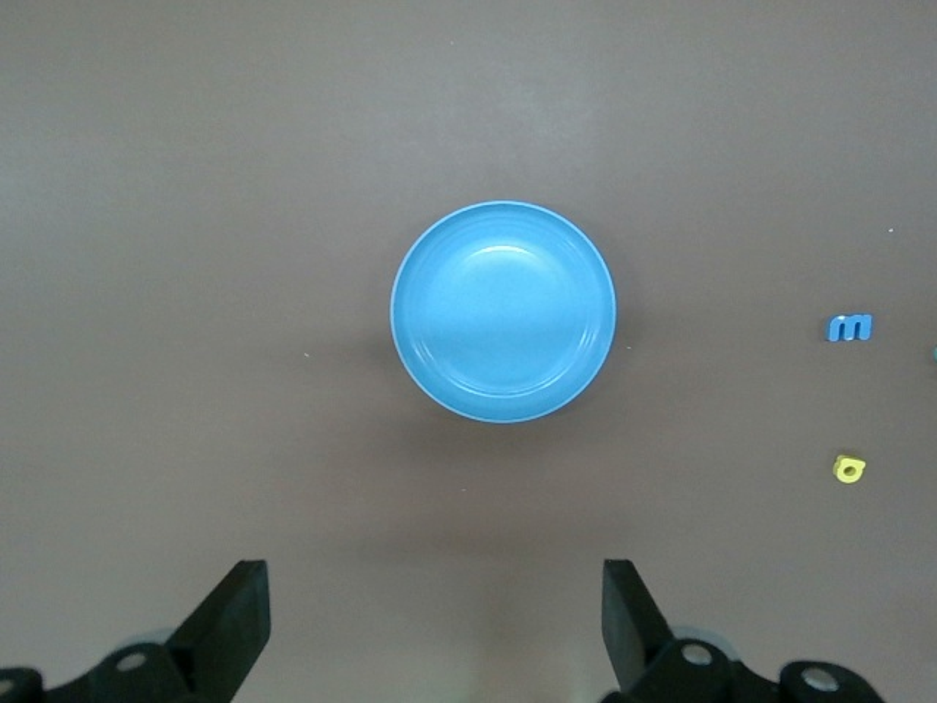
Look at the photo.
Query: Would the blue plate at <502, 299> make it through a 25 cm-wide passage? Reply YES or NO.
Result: YES.
